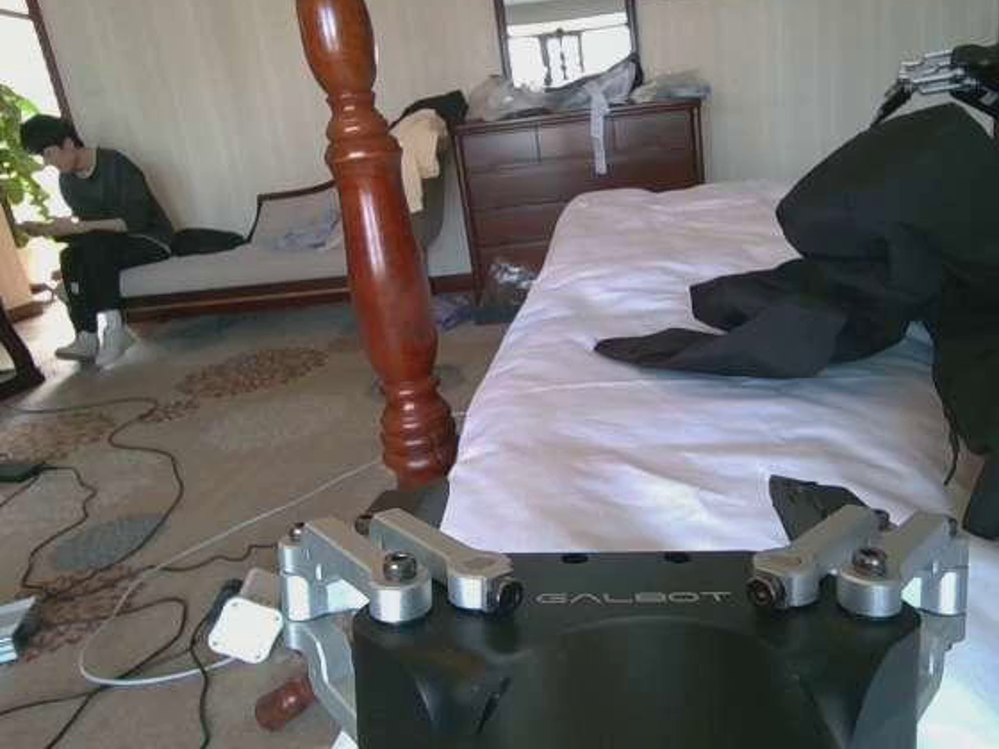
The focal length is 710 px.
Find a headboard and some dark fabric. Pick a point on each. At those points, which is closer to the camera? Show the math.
Headboard: pixel (363, 156), depth ≈ 80.6 cm
Dark fabric: pixel (93, 259), depth ≈ 319.7 cm
Comparison: 80.6 < 319.7
Closer to the camera: headboard
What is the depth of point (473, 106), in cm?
336.7
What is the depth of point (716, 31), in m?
3.60
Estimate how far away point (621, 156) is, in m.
3.31
